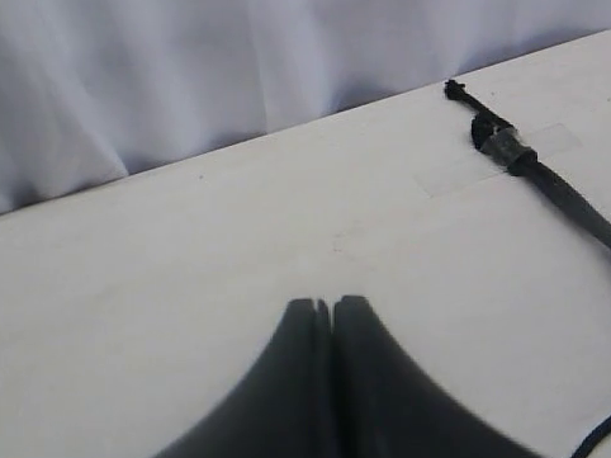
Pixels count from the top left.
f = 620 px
### Tell me how far into the scene the spot at x=451, y=90 sits, measured from the camera. I need it in inches.
About 22.8 in.

### I'd like to know the distance between the spot at x=491, y=141 and the spot at x=460, y=255. I need it in inches.
Around 4.6 in.

### Does the spot at x=418, y=179 lie beyond 9 in of the camera? (Y/N)
Y

### How far is the spot at x=204, y=37 from where the picture was taken (inches)?
Somewhere near 19.5 in.

### Is the spot at x=282, y=97 nearer than 11 in to the camera or not? (Y/N)
N

### What is the distance between the camera and the spot at x=460, y=255 (inches)?
Estimated at 18.2 in.

### is the spot at x=562, y=324 closer than 35 in to the camera
(Y/N)
Y

### If you measured straight from the spot at x=282, y=97 to the spot at x=451, y=90 with a ruler, what would you get (inches)?
Around 6.3 in, point to point.

